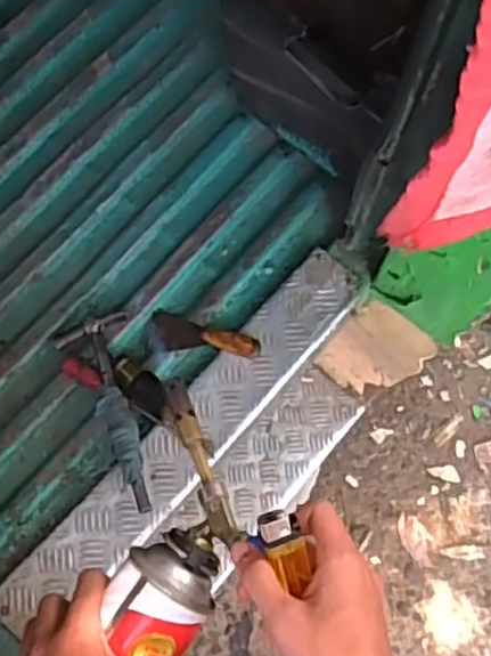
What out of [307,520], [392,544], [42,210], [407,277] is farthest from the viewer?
[392,544]

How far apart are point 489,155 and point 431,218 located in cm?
7.2

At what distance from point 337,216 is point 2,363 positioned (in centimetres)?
46.4

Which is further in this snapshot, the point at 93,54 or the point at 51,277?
the point at 93,54

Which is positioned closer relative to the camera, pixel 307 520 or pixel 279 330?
pixel 307 520

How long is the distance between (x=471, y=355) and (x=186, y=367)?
714mm

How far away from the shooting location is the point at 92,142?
3.424ft

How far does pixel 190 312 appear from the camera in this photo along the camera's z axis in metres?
0.977

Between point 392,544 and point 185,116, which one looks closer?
point 185,116

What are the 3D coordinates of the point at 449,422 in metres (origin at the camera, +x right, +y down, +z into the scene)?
(0.363, 0.169, 1.410)

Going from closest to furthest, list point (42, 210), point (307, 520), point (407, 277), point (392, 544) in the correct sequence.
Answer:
point (307, 520) → point (407, 277) → point (42, 210) → point (392, 544)

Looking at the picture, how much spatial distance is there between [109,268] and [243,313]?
18.1 cm

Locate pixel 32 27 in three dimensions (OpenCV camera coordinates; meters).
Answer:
(-0.300, -0.421, 1.081)

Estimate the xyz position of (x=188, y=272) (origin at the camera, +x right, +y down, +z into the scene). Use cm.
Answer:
(-7.4, -7.1, 99.2)

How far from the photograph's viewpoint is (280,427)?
3.877ft

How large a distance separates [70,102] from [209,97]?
191mm

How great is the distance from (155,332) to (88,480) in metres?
0.198

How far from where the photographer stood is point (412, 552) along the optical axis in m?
1.338

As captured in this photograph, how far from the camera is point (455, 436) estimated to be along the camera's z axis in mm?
1403

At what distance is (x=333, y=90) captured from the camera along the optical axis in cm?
85.4

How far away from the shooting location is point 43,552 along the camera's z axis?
86.9 centimetres

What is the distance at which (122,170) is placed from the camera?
103.2 centimetres

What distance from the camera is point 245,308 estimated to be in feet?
3.239
